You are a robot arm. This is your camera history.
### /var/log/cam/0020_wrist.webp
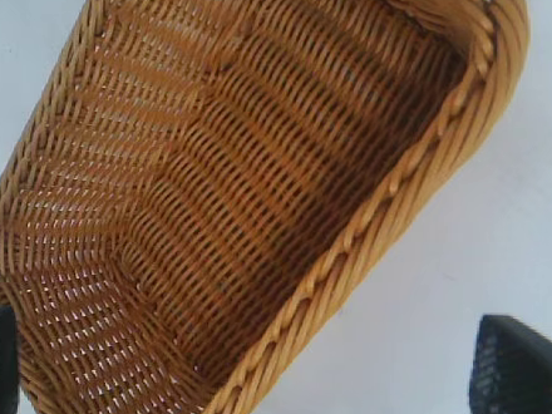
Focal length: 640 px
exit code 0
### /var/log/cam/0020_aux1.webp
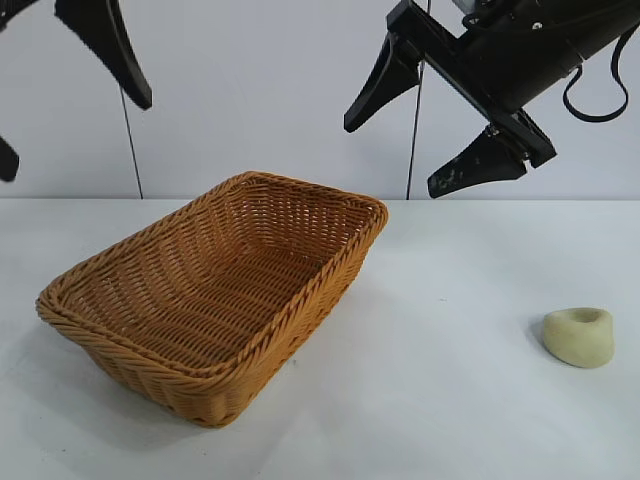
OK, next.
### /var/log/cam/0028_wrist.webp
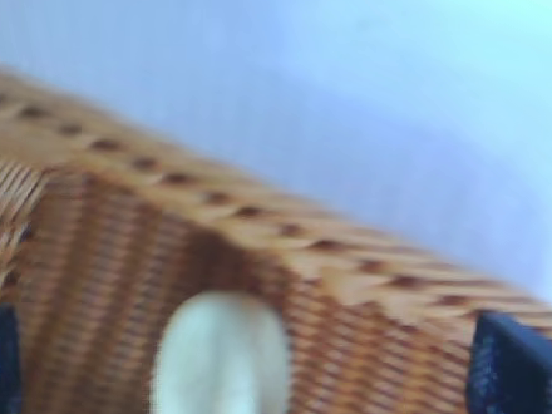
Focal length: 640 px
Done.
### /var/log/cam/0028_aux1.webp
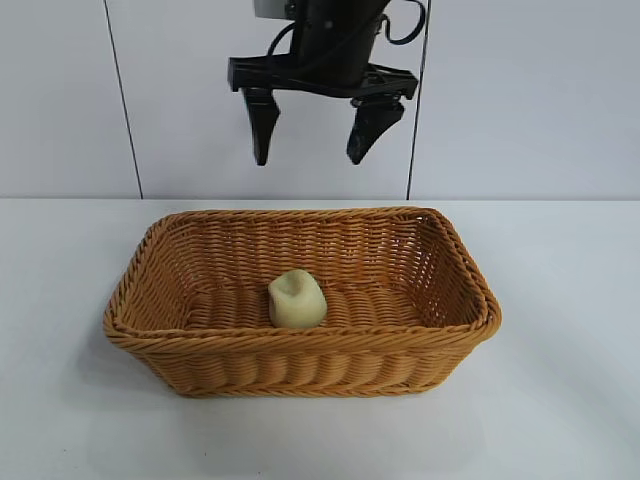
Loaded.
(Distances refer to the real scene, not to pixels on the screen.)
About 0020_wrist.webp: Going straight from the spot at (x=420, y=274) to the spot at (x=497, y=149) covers 2.4 inches.
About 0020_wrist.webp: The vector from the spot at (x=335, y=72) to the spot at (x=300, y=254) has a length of 3.5 inches.
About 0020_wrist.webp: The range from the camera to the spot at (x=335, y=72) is 12.0 inches.
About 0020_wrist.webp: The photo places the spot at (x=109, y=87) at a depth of 12.4 inches.
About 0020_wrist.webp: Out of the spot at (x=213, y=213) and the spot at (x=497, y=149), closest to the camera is the spot at (x=497, y=149).
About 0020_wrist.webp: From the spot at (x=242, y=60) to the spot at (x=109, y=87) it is 2.8 inches.
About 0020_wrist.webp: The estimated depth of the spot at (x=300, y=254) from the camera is 12.5 inches.
